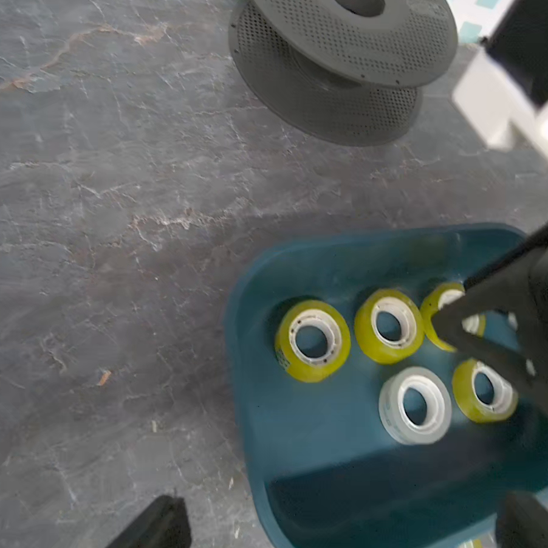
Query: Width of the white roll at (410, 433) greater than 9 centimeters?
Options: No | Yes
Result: No
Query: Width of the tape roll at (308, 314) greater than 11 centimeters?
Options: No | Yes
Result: No
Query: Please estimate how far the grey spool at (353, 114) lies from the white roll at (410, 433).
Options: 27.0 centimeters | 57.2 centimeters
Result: 27.0 centimeters
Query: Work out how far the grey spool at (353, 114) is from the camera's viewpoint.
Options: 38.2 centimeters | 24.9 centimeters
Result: 38.2 centimeters
